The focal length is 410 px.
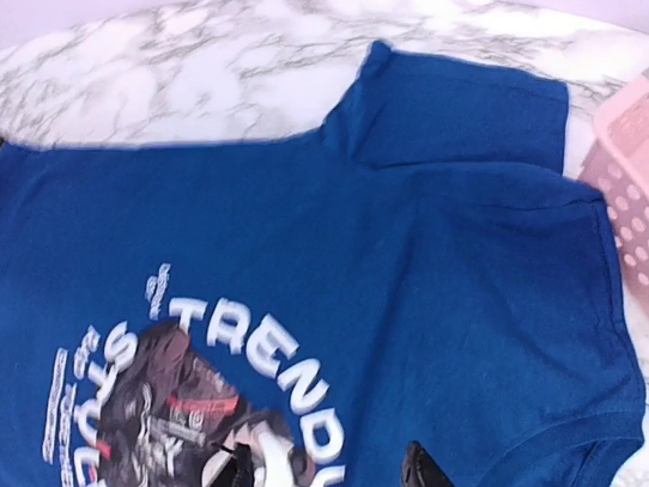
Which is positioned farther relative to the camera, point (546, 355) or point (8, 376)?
point (8, 376)

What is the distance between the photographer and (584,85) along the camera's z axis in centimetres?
26.7

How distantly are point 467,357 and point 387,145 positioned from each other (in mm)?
150

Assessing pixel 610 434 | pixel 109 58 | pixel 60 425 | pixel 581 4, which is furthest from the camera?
pixel 109 58

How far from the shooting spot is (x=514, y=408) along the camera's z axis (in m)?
0.205

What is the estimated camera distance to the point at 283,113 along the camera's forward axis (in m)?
0.308

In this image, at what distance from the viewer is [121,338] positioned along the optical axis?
27.1cm

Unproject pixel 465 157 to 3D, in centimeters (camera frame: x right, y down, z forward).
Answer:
(9.5, -5.8, 26.0)

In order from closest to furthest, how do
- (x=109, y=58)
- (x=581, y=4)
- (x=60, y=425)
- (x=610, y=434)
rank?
(x=610, y=434), (x=60, y=425), (x=581, y=4), (x=109, y=58)

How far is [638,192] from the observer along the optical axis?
6.51 inches

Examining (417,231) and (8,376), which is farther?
(8,376)

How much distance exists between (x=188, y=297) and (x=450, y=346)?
0.175 m

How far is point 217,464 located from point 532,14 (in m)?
0.440

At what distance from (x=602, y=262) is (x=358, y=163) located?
17.2cm

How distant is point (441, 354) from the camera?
0.225 m

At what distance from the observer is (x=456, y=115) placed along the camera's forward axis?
27.3 centimetres

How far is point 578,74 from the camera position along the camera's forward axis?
271mm

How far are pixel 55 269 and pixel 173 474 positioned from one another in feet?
0.663

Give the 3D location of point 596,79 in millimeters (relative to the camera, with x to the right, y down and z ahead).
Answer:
(224, -136, 266)

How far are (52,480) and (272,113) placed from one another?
353mm

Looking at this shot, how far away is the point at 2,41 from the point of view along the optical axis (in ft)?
1.556

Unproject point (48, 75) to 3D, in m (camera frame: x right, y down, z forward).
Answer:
(-0.358, -0.220, 0.417)

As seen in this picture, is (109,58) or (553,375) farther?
(109,58)
